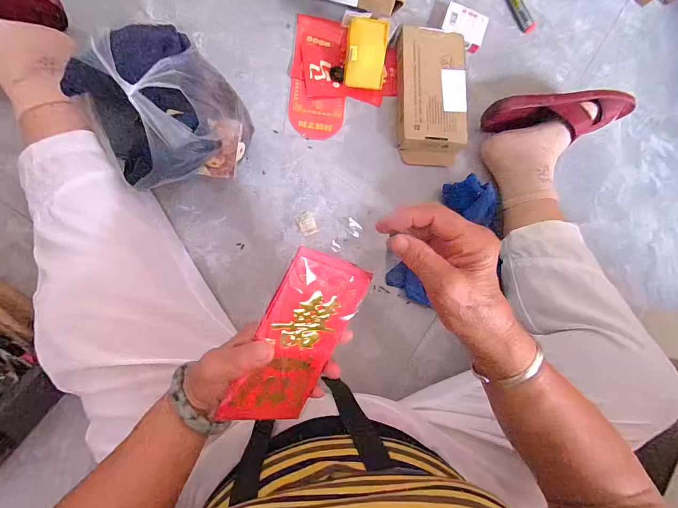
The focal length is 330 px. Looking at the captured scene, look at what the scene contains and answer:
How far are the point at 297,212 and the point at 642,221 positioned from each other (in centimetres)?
65.3

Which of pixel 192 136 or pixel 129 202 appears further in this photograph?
pixel 129 202

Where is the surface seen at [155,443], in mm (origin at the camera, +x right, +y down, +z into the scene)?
(-155, 160, 281)

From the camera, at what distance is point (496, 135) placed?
571 millimetres

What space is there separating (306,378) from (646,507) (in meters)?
0.290

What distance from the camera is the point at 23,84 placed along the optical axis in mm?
436

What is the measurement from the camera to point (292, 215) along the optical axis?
1.775 ft

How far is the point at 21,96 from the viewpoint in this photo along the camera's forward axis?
0.438 meters

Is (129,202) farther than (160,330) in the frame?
Yes

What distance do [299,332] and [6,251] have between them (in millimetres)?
486

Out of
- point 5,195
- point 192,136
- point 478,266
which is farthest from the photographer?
point 5,195

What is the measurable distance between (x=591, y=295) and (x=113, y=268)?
0.592 metres

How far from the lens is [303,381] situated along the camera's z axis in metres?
0.327

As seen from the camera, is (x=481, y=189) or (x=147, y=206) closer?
(x=147, y=206)

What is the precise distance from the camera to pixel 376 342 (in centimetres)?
55.1

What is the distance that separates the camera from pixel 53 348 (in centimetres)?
36.0

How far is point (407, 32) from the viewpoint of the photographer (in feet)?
1.791

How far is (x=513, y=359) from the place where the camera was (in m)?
0.263

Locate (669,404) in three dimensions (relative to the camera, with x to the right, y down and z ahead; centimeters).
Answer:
(37.1, 16.9, 37.3)

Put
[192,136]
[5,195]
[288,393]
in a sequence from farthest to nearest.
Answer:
[5,195]
[192,136]
[288,393]

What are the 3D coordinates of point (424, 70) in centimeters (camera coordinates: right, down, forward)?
(14.0, -30.3, 54.8)

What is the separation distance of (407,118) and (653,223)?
523mm

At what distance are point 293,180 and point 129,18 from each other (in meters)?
0.341
